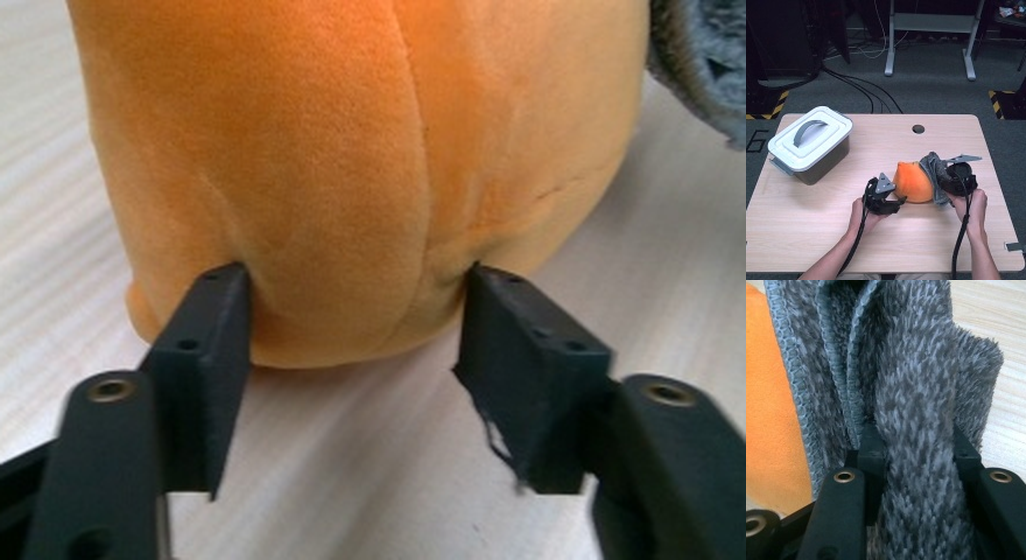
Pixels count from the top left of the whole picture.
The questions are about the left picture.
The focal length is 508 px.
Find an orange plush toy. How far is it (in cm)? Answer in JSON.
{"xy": [346, 150], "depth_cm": 8.9}
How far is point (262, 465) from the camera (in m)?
0.130
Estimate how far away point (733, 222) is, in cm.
18.4
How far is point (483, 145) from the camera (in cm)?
9.7
